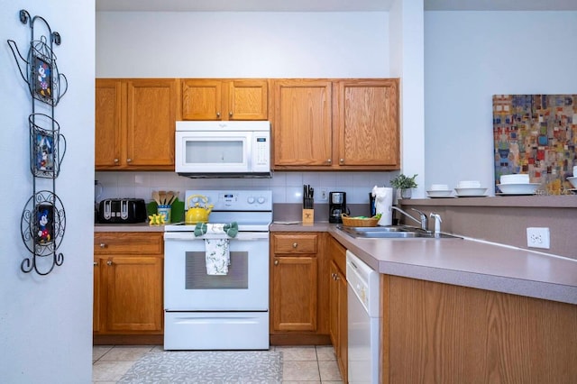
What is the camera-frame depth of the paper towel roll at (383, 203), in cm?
247.7
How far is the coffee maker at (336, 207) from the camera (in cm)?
276.6
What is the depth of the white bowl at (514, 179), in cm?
142.4
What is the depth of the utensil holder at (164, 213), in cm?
271.9
